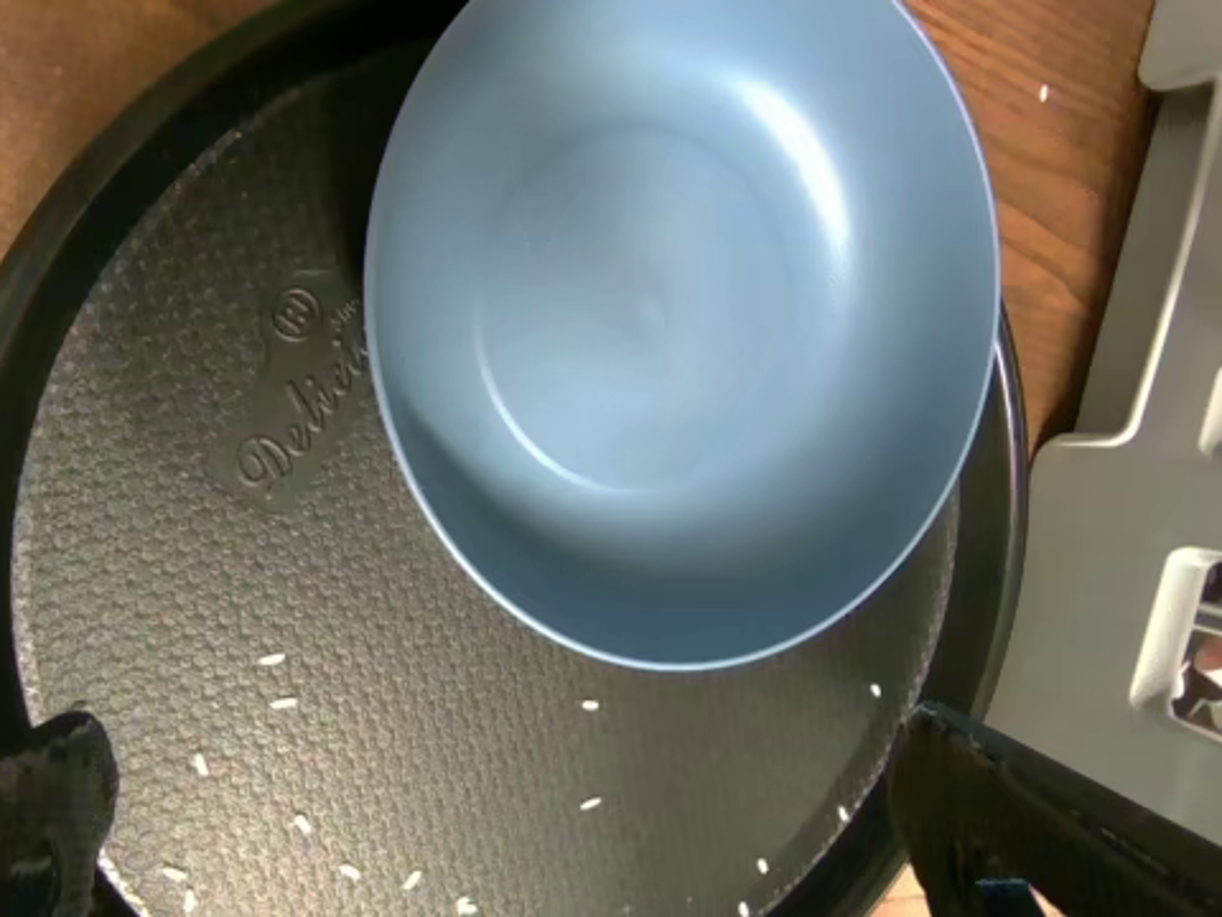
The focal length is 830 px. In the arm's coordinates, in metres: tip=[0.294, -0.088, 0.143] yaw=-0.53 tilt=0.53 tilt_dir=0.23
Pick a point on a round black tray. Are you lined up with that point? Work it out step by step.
Round black tray: at (230, 67)
Spot straight below the gripper: (292, 529)
Error right in the picture ≈ -0.016 m
Error up in the picture ≈ 0.117 m
Picture right, in the arm's axes = (cos(yaw), sin(yaw)) = (cos(-0.53), sin(-0.53)) = (0.863, -0.506)
Picture up, in the arm's axes = (-sin(yaw), cos(yaw)) = (0.506, 0.863)
Move = error right * picture right + error up * picture up = -0.016 * (0.863, -0.506) + 0.117 * (0.506, 0.863) = (0.045, 0.109) m
Target = tip + move = (0.294, -0.088) + (0.045, 0.109) = (0.339, 0.021) m
Length of the move = sqrt(0.045^2 + 0.109^2) = 0.118 m
Lined up (within 0.02 m)? 0.118 >= 0.02, so no
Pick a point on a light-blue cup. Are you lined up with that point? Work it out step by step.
Light-blue cup: at (683, 306)
Spot straight below the gripper: (292, 529)
Error right in the picture ≈ 0.124 m
Error up in the picture ≈ 0.067 m
Picture right, in the arm's axes = (cos(yaw), sin(yaw)) = (cos(-0.53), sin(-0.53)) = (0.863, -0.506)
Picture up, in the arm's axes = (-sin(yaw), cos(yaw)) = (0.506, 0.863)
Move = error right * picture right + error up * picture up = 0.124 * (0.863, -0.506) + 0.067 * (0.506, 0.863) = (0.141, -0.005) m
Target = tip + move = (0.294, -0.088) + (0.141, -0.005) = (0.435, -0.093) m
Length of the move = sqrt(0.141^2 + (-0.005)^2) = 0.141 m
Lined up (within 0.02 m)? 0.141 >= 0.02, so no
